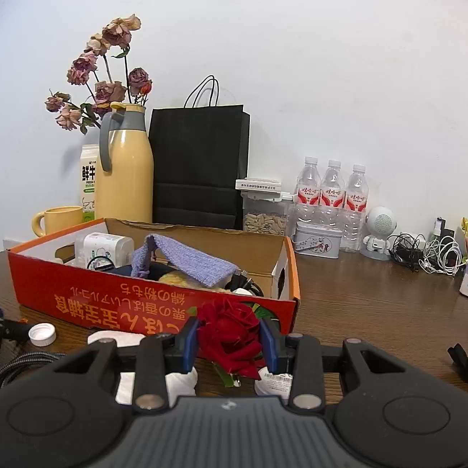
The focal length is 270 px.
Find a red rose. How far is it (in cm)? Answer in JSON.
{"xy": [228, 333], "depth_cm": 13.3}
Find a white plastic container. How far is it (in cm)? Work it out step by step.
Position in the image: (314, 239)
Edge pixels: (294, 236), (340, 244)
Span in the image = sqrt((340 - 294)^2 + (244 - 236)^2) = 47 px
Actual span: about 10.5 cm
Distance from the camera = focal length * actual span / span in the image = 270 * 10.5 / 47 = 60.3 cm
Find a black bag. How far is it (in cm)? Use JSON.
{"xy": [200, 147], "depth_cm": 59.5}
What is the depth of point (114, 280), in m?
0.21
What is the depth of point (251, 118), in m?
0.65
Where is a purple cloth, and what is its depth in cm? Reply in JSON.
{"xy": [208, 269], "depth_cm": 25.7}
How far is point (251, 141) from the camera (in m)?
0.67
